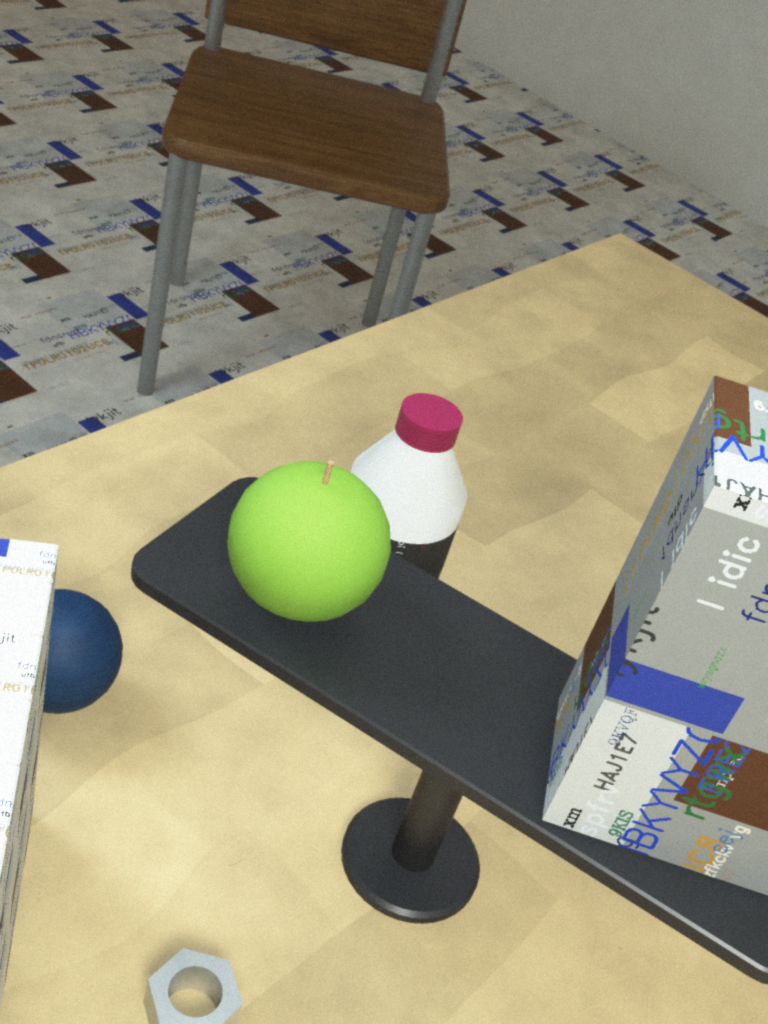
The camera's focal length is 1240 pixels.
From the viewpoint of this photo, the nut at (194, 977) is 482 mm away.
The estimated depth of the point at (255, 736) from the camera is 592 mm.
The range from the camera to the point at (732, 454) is 360 mm.
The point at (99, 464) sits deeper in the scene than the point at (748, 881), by 282 mm.
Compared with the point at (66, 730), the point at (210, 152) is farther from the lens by 1241 mm.
